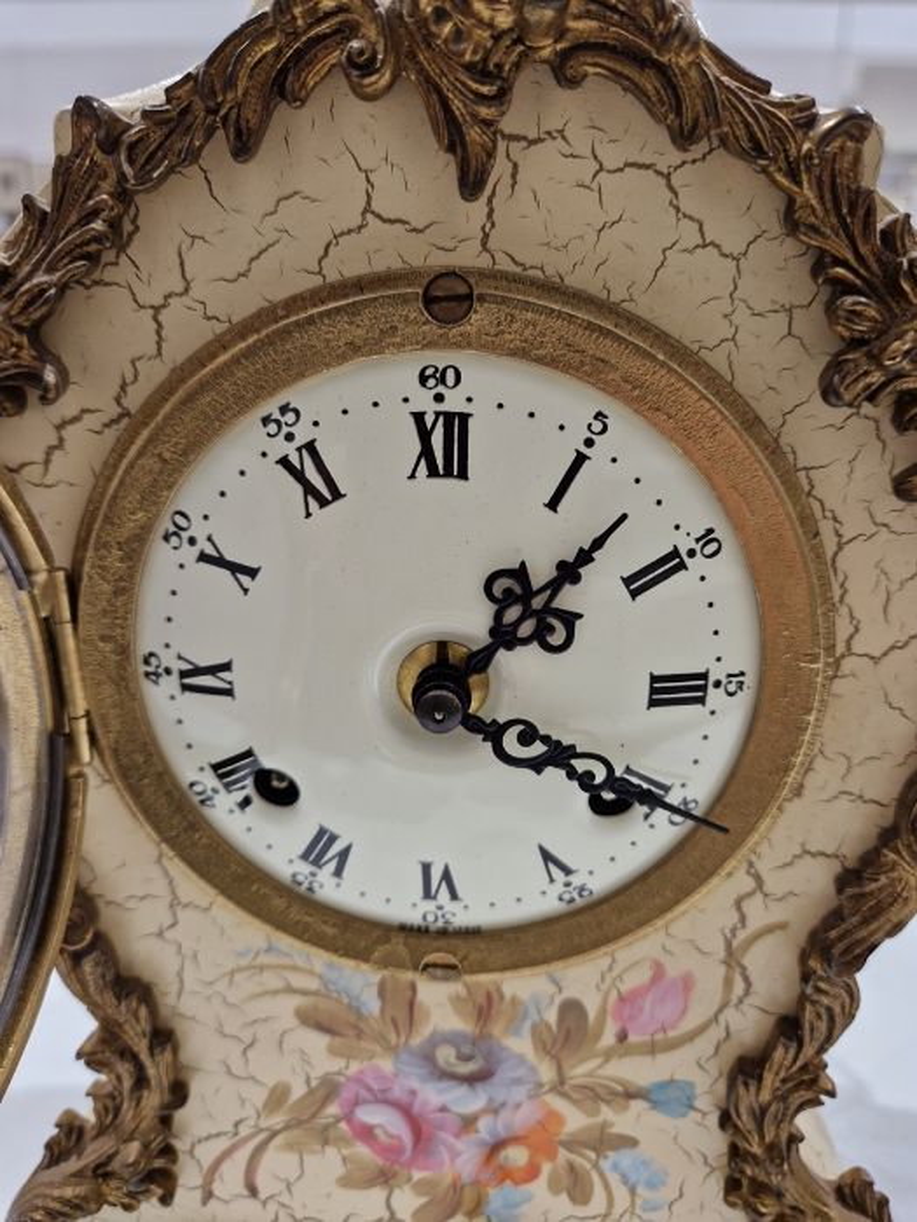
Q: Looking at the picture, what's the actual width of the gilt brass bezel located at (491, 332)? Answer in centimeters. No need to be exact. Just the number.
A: 11
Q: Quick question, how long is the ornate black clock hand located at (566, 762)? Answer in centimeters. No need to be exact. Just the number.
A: 4
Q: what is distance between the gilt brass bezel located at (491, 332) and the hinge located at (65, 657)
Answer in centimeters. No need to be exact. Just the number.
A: 8
